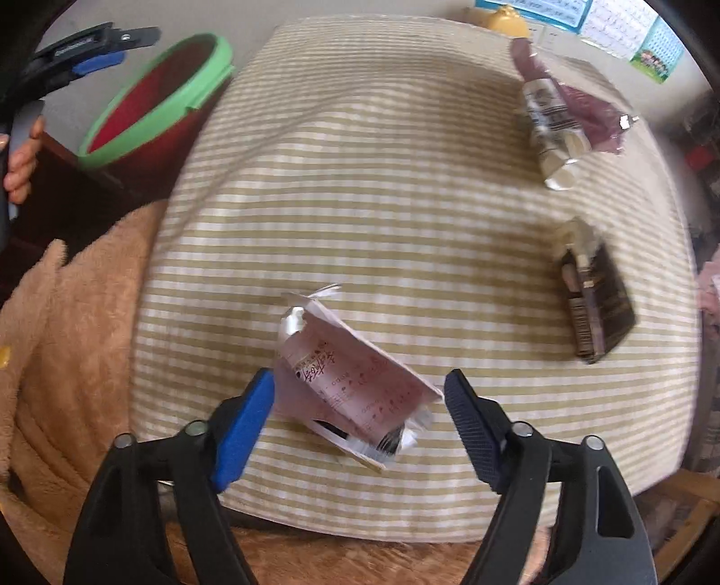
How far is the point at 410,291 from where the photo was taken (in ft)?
0.479

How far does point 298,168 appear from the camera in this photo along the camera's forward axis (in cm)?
16.2

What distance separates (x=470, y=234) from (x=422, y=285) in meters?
0.044

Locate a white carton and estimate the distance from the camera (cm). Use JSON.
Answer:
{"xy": [551, 126], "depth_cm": 12.9}

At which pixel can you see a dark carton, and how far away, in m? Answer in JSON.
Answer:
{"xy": [594, 306], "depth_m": 0.121}

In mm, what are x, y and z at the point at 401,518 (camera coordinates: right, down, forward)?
(24, 126, 124)

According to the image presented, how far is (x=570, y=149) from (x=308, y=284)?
196mm

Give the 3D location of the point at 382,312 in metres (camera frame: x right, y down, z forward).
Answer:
(0.012, 0.005, 0.145)

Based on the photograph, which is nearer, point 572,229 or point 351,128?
point 572,229

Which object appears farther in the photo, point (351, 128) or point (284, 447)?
point (351, 128)

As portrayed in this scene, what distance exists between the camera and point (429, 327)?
0.467 ft

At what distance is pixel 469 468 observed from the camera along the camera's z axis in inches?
5.00

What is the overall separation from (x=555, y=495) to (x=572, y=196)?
0.213 metres

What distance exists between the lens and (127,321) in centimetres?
15.4

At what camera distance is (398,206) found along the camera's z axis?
0.506 ft

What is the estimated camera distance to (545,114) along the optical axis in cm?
13.1

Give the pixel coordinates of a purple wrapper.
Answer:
[589, 108]

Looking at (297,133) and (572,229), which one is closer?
(572,229)

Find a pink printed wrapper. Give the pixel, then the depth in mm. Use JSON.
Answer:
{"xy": [351, 382], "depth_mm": 106}

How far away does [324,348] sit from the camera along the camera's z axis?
10.8 centimetres
